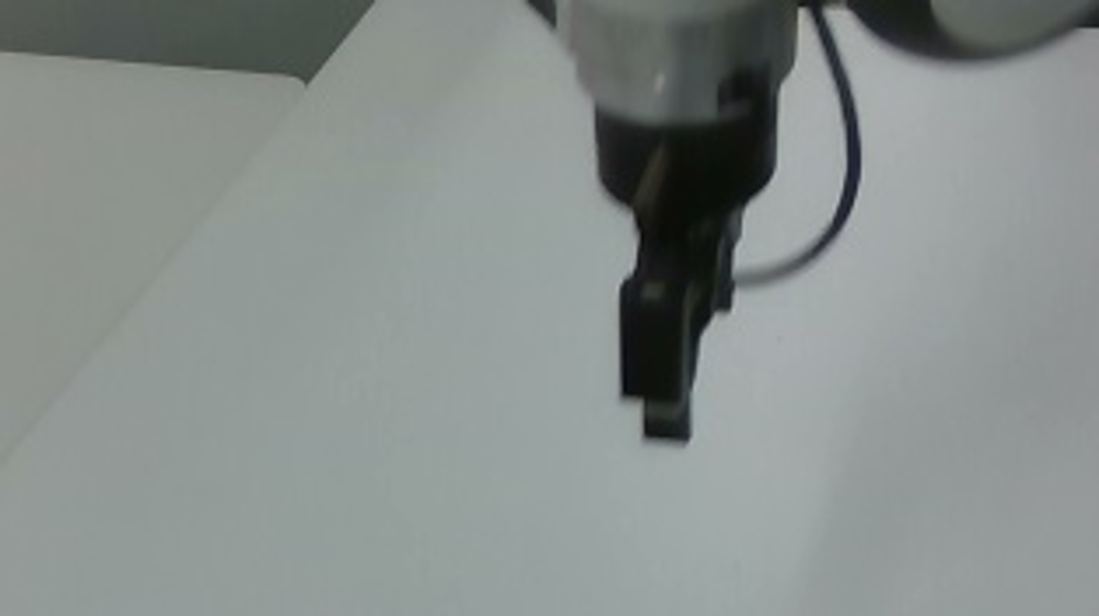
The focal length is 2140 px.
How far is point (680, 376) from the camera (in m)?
0.901
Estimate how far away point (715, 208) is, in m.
0.881
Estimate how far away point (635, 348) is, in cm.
89.9
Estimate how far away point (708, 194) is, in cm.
87.6
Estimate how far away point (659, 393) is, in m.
0.910
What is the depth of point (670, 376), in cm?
90.2
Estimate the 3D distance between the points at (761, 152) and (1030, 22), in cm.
16.6
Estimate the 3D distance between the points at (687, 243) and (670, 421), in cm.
8.7
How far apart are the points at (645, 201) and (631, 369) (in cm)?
7.1
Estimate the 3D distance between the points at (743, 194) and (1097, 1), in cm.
18.2
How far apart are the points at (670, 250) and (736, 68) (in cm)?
9.6
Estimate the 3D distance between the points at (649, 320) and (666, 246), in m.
0.035
